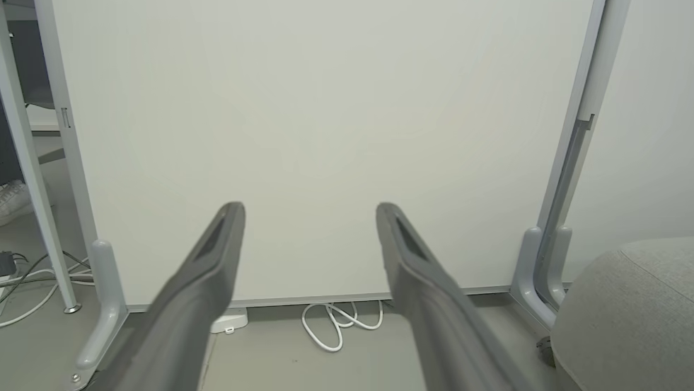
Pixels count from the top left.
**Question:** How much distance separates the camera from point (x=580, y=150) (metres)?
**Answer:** I'd estimate 0.786 m.

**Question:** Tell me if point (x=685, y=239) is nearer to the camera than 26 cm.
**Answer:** No

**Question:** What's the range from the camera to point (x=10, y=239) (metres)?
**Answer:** Somewhere near 1.143 m.

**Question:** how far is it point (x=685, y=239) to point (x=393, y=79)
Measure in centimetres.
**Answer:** Approximately 56.0 cm.

